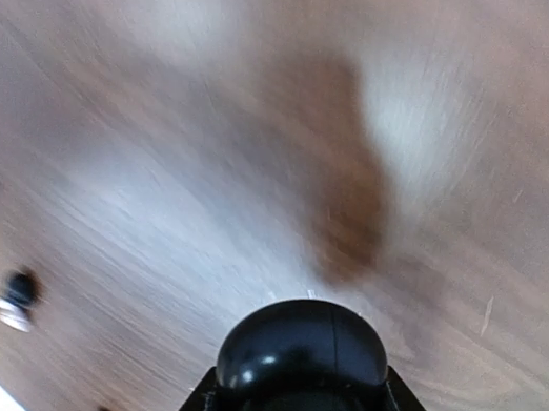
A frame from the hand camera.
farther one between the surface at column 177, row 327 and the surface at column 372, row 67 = the surface at column 177, row 327
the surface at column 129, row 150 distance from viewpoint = 148 mm
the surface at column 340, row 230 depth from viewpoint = 136 mm
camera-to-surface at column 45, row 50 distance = 147 mm
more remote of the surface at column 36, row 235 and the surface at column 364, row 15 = the surface at column 36, row 235
